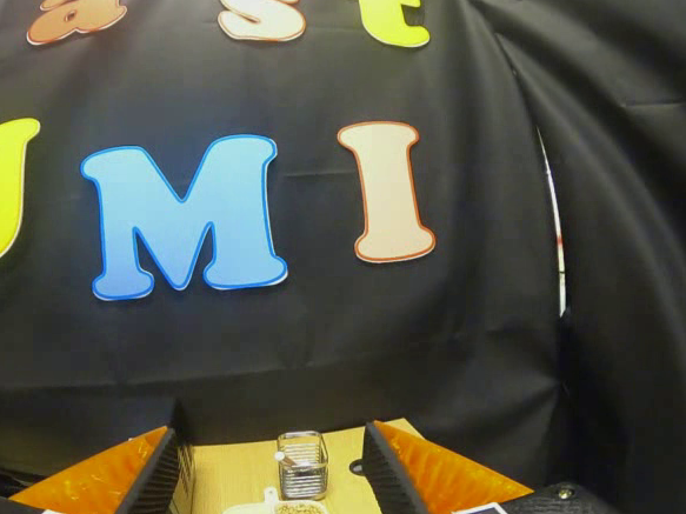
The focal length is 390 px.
1. camera to the small jar located at (302,465) distance pls
Say it as you would aloud.
forty-seven centimetres
2. How much more depth does the point at (446,217) have than the point at (126,365)? Say it as you would aloud.
seventeen centimetres
3. Camera-to-point at (174,348) range? Say it as you would aloud.
fifty-four centimetres
